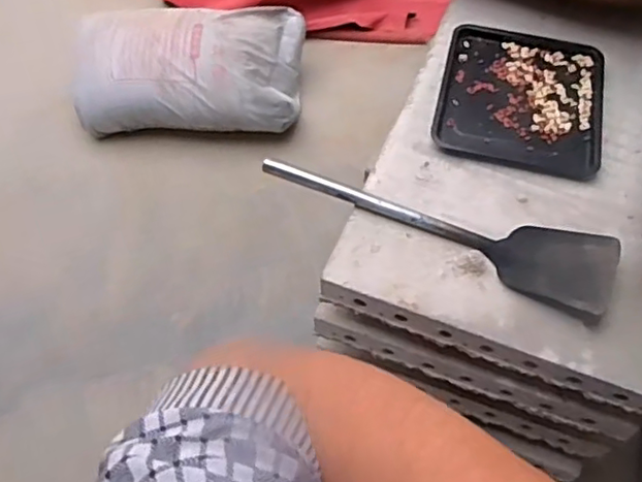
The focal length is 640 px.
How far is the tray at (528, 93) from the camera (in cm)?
106.3
